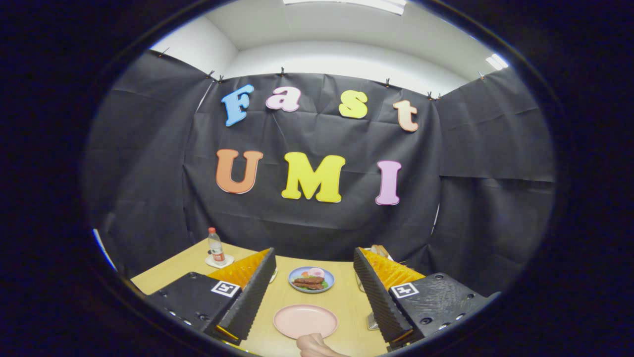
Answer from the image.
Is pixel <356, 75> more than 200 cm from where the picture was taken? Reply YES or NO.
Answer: NO
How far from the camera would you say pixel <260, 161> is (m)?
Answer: 0.886
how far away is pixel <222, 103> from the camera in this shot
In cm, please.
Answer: 84.8
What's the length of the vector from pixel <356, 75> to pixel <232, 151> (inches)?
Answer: 43.7
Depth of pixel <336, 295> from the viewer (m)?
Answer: 0.478
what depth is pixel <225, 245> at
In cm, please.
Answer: 72.4
